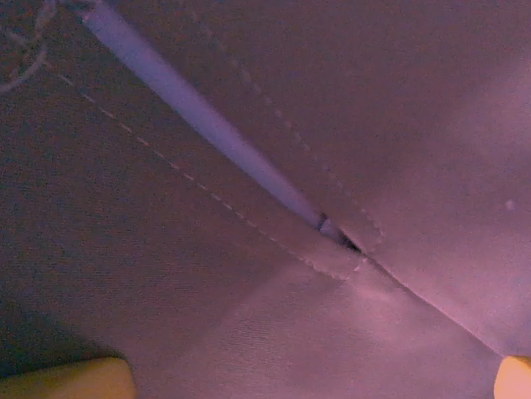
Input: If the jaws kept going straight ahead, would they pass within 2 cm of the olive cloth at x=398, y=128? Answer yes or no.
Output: no
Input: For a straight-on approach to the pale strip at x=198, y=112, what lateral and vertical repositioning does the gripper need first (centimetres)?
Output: left by 2.1 cm / up by 6.0 cm
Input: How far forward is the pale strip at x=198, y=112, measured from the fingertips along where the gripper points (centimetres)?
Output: 1.0 cm
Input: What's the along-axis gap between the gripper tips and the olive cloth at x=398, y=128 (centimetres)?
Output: 3.5 cm
